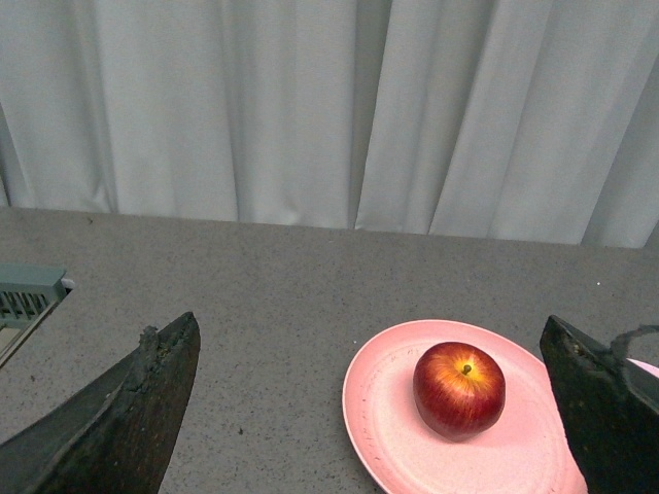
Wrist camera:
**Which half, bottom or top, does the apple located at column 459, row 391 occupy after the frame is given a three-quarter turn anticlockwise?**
bottom

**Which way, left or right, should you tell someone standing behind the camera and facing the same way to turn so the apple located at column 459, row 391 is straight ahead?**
right

